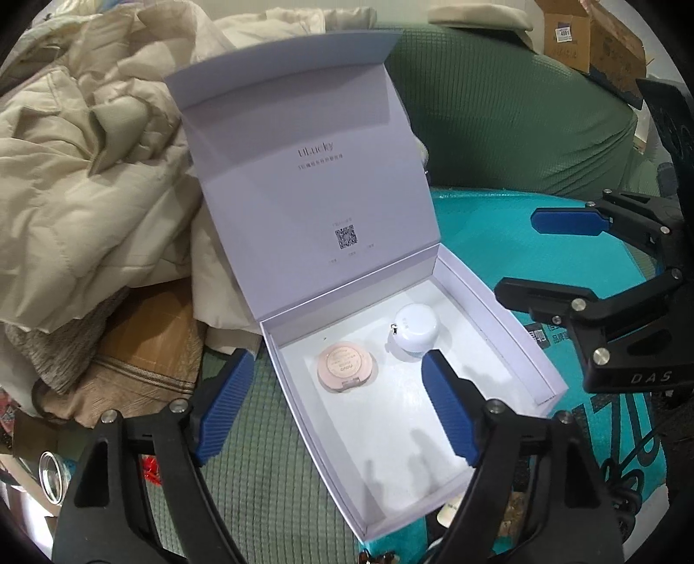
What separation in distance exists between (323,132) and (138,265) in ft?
0.674

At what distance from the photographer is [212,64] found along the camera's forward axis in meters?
0.140

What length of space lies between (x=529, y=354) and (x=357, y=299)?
0.632ft

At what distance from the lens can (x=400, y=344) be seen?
254 mm

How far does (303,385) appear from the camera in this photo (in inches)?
9.91

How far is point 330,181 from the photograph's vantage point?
9.27 inches

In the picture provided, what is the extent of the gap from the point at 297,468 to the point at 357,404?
0.287 feet

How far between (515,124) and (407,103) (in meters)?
0.224

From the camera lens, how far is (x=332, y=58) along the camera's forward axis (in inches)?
7.63

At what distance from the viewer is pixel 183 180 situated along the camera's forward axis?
21.8 centimetres

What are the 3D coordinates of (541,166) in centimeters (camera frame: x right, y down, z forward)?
(44.3, -24.4, 41.9)

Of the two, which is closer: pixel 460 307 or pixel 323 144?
pixel 323 144

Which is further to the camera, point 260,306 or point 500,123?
point 500,123

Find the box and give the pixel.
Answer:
(499, 313)

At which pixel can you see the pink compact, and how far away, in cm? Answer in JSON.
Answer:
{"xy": [346, 367], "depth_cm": 25.1}

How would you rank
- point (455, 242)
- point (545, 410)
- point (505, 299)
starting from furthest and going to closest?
point (455, 242) > point (545, 410) > point (505, 299)

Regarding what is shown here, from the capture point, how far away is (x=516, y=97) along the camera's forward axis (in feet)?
1.058

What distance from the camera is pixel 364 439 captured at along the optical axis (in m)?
0.212

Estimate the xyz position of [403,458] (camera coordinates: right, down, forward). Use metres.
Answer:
(0.058, 0.162, 0.196)
